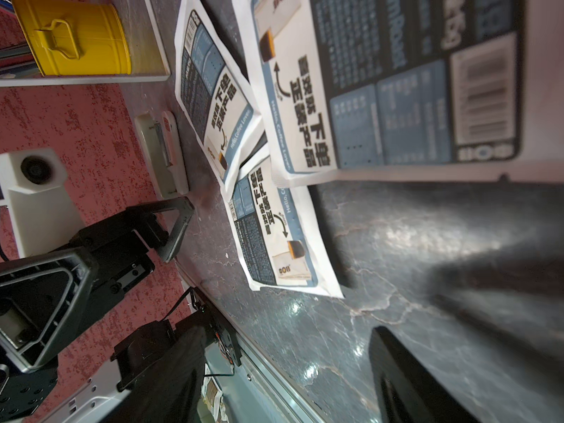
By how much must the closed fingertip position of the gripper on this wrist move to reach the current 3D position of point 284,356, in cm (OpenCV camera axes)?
(0.2, 9.1, 15.0)

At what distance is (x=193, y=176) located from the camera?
0.31 metres

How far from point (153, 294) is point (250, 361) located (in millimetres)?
463

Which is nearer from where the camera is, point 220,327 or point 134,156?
point 220,327

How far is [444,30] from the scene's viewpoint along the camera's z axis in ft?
0.19

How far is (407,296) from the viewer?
107 mm

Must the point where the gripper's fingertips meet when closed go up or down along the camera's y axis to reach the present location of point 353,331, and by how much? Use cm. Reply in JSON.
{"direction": "down", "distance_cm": 1.9}

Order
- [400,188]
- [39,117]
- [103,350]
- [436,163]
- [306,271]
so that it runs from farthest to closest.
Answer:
[103,350], [39,117], [306,271], [400,188], [436,163]

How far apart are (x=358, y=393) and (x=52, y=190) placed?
0.934 ft

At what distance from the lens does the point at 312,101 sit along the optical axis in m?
0.10

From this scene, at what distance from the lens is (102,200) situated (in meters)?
0.60

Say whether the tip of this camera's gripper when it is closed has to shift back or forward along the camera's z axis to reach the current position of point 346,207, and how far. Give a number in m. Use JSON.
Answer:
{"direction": "forward", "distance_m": 0.023}

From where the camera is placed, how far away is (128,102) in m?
0.53

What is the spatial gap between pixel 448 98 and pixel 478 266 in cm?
5.4

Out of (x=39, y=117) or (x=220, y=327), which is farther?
(x=39, y=117)

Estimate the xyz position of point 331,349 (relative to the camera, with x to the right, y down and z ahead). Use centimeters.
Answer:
(3.6, 9.2, 17.2)

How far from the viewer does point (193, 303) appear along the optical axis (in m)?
0.54

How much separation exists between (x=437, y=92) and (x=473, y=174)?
2.3 cm

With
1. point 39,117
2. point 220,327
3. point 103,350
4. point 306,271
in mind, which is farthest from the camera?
point 103,350

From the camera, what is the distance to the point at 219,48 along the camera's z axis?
6.04 inches

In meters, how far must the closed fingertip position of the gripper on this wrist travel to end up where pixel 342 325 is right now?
0.07

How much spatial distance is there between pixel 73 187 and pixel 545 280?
764 mm

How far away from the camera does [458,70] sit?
0.06 metres

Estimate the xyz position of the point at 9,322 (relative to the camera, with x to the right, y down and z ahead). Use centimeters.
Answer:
(-16.7, 6.3, 14.8)

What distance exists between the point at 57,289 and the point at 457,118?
22.6 cm

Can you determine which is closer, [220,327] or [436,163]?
[436,163]

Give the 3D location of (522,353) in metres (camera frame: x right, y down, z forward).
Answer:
(0.080, 0.044, 0.079)
